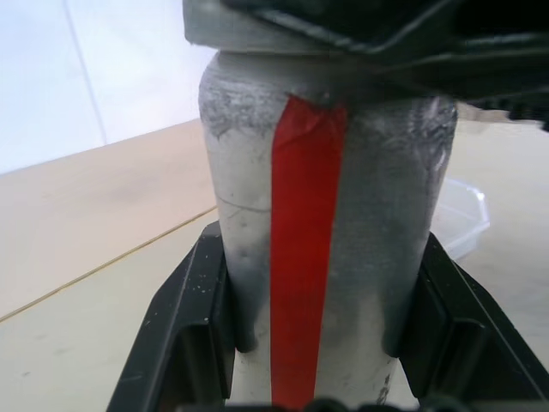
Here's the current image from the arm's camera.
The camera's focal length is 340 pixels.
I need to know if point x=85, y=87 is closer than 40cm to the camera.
no
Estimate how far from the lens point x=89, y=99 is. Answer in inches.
23.7
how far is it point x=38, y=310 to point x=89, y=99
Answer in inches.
19.3
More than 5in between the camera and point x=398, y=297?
no
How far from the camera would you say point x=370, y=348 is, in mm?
69
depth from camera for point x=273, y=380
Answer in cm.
7.3
